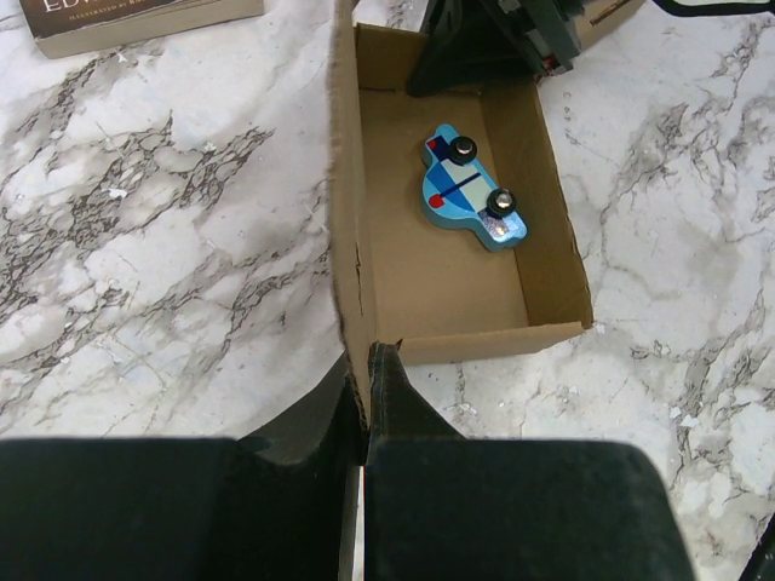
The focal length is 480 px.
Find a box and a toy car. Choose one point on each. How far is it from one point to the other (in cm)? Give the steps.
Box: pixel (420, 285), depth ≈ 26.8 cm
Toy car: pixel (461, 196), depth ≈ 26.8 cm
Gap in the image plane ≈ 5.5 cm
Depth gap = 26.8 − 26.8 = 0.0 cm
Straight-line distance = √(gap in the image plane² + depth gap²) = √(5.5² + 0.0²) = 5.5 cm
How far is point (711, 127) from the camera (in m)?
0.35
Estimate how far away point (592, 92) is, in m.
0.34
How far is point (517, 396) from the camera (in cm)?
27.0
